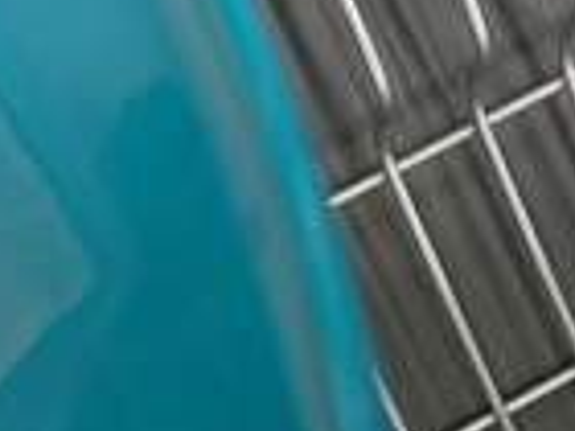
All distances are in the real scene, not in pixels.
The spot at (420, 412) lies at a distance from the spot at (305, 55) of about 0.116 m.
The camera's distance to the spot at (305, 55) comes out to 0.372 m.
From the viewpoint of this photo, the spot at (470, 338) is 0.386 m away.
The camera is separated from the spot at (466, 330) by 0.386 m.
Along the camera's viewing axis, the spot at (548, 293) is 0.391 m out.
